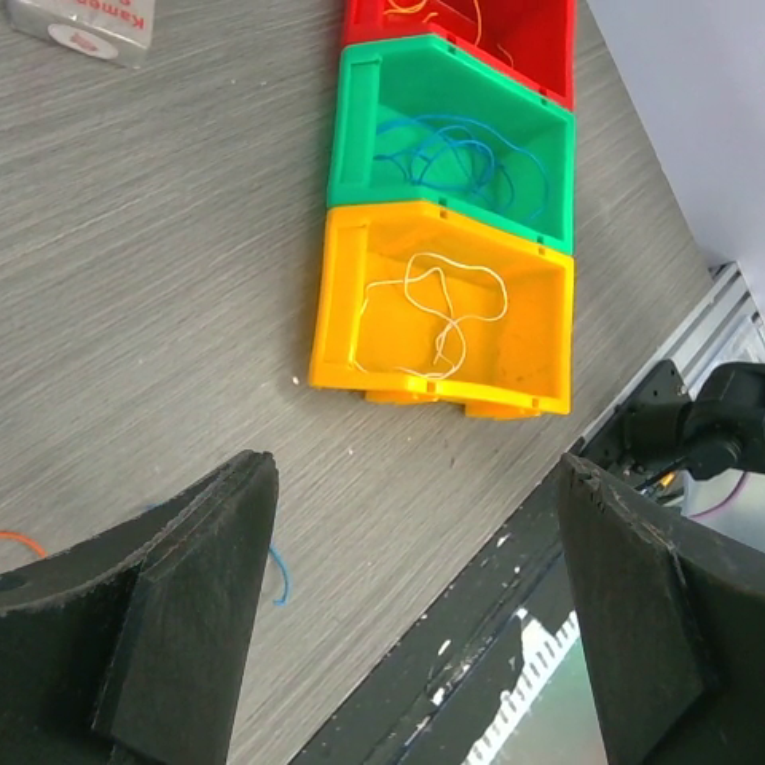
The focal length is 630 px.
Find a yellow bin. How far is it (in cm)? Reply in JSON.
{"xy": [443, 306], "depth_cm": 48.9}
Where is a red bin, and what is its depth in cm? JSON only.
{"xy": [525, 39], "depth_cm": 53.7}
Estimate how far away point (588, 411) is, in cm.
58.1
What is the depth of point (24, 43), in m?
0.34
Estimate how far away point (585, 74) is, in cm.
64.1
